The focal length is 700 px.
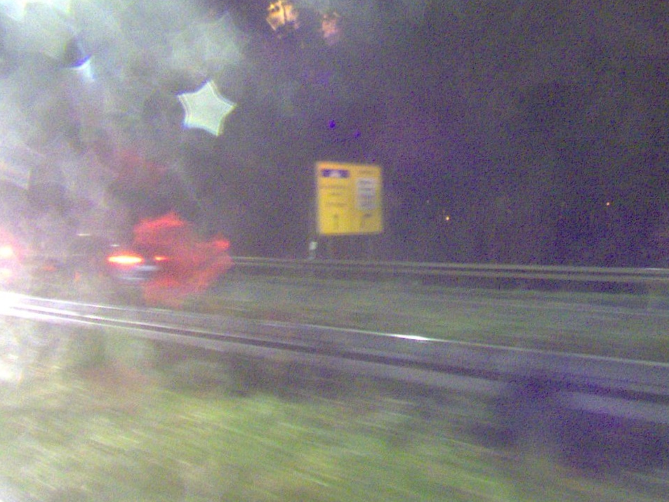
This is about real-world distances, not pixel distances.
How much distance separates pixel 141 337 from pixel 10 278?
13.0 ft

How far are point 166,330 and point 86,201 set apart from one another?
4274 centimetres

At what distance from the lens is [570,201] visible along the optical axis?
44.1 metres

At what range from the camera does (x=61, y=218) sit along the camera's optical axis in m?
48.5

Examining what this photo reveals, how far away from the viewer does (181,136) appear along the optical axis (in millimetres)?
72655

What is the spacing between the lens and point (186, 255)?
17213mm

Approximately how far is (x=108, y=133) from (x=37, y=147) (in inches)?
272

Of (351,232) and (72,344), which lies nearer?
(72,344)

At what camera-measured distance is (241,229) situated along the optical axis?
6778cm

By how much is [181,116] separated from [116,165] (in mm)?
17568

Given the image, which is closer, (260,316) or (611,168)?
(260,316)

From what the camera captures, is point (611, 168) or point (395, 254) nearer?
point (395, 254)

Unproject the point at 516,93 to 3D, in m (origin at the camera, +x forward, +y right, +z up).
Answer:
(35.73, 9.50, 8.01)

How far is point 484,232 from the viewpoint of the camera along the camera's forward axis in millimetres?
21279

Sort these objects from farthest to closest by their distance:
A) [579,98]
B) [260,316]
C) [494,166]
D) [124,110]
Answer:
[124,110] → [579,98] → [494,166] → [260,316]

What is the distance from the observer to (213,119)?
67.1 meters

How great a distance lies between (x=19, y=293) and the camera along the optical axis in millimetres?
9284

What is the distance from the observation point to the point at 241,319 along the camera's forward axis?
558 cm

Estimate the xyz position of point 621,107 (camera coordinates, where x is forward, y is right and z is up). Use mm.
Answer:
(39116, 16761, 8188)

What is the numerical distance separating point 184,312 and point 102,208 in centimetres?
4293

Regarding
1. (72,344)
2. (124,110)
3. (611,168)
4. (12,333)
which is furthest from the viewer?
(124,110)

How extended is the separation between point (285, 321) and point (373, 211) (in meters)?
18.1

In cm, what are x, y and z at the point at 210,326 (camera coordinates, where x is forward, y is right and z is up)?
(592, -100, -60)
